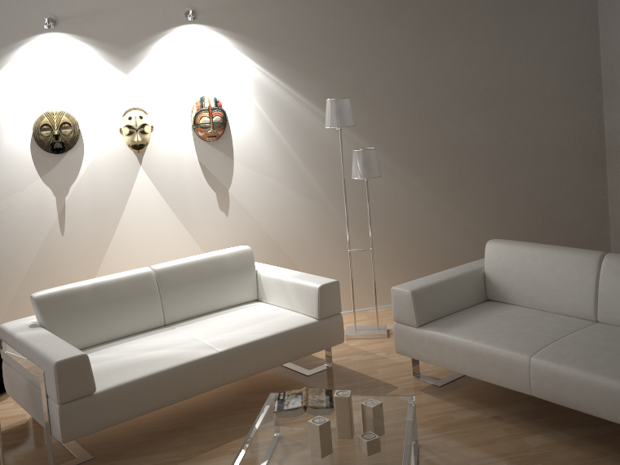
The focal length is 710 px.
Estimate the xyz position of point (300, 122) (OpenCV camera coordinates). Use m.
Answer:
(-0.07, -0.83, 5.35)

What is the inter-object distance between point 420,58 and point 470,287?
2.05 meters

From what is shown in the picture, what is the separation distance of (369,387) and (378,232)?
5.45 feet

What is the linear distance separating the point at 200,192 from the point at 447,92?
2.09 meters

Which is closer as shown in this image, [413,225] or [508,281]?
[508,281]

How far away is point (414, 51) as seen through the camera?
5492 millimetres

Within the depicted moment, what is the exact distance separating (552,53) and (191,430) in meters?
4.08

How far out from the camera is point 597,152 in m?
6.04

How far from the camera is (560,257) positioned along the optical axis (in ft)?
13.3

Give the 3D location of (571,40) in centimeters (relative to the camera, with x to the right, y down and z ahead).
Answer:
(214, -157, 582)

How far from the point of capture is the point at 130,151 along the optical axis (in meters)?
5.07

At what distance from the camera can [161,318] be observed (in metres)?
4.32

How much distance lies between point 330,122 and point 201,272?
1.32m

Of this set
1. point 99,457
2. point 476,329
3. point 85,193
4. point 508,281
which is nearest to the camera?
point 99,457

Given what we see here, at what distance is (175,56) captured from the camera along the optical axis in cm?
503

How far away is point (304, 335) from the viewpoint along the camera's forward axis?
4248 millimetres

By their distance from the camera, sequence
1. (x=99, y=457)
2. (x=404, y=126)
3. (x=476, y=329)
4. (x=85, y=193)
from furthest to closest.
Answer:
(x=404, y=126), (x=85, y=193), (x=476, y=329), (x=99, y=457)

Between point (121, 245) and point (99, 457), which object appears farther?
point (121, 245)

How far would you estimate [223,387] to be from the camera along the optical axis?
441 centimetres

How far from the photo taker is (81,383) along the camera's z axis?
3.39m

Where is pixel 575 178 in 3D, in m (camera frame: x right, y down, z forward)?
(2.19, -0.46, 6.02)

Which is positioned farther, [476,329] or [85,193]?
[85,193]

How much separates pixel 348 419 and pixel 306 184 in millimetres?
2598
